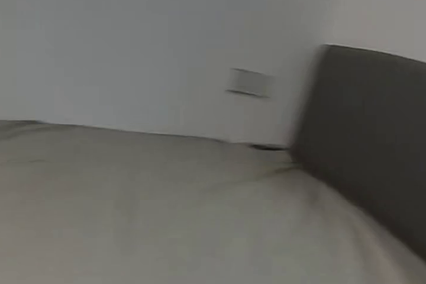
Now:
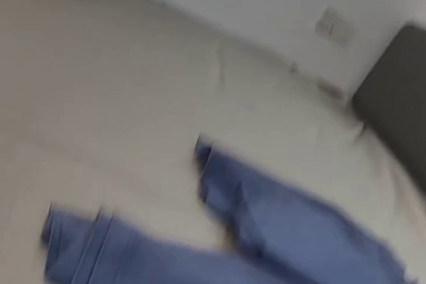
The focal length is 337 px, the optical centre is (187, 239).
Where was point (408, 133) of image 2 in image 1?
[362, 173]
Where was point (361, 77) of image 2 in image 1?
[296, 124]
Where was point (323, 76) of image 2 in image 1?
[253, 138]
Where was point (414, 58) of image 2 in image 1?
[344, 84]
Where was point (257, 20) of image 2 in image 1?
[166, 108]
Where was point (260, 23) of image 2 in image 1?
[170, 110]
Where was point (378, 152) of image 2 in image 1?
[335, 218]
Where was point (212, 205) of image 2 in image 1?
out of view
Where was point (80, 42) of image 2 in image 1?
out of view
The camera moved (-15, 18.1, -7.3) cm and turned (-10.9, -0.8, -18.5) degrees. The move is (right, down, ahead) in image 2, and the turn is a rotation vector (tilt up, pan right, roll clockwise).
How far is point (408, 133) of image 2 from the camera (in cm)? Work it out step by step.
In image 1: (362, 173)
Lens distortion: too large to triangulate
Estimated depth ~ 100.5 cm
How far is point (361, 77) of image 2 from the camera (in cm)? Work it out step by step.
In image 1: (296, 124)
Lens distortion: too large to triangulate
Estimated depth ~ 130.7 cm
